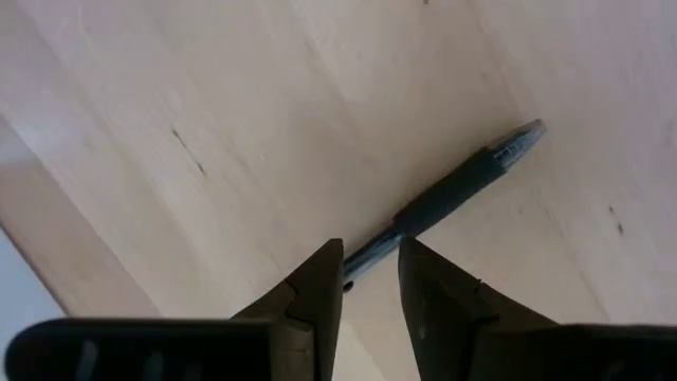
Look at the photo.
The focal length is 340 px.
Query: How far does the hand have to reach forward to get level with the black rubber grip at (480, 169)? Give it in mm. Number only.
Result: 10
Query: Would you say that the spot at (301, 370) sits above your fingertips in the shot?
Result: no
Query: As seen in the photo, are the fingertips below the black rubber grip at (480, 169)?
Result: yes
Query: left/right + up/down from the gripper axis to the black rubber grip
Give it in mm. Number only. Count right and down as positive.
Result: (+35, -25)
